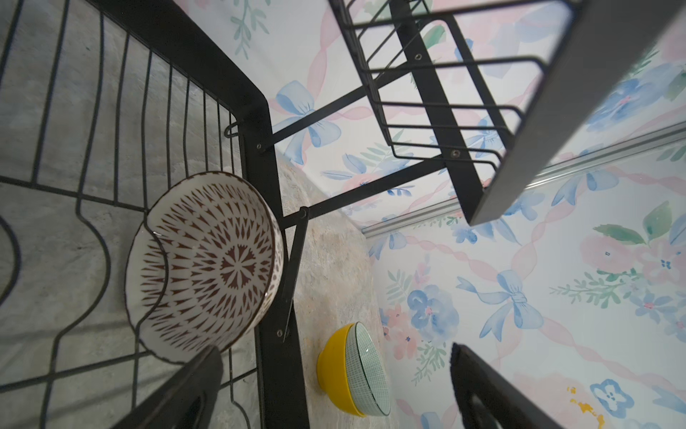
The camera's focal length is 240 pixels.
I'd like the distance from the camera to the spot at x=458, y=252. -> about 0.701m
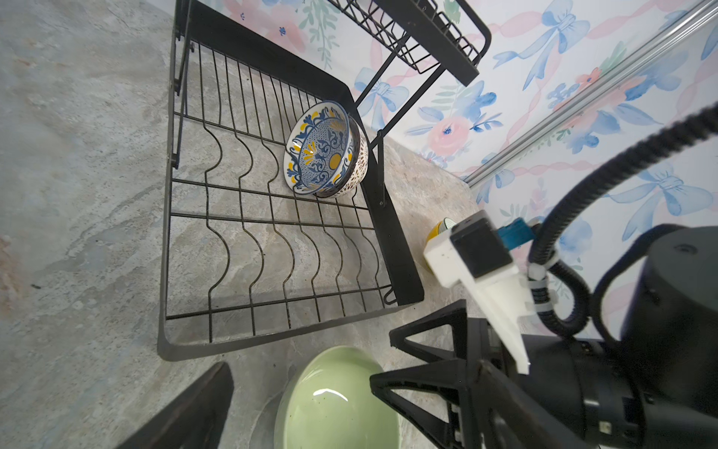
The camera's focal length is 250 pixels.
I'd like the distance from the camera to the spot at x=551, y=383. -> about 0.150m
